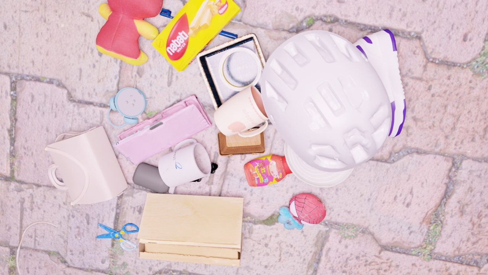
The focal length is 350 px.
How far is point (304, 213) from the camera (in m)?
0.87
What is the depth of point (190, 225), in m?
0.81
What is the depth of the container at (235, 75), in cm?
81.8
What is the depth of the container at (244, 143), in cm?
85.7
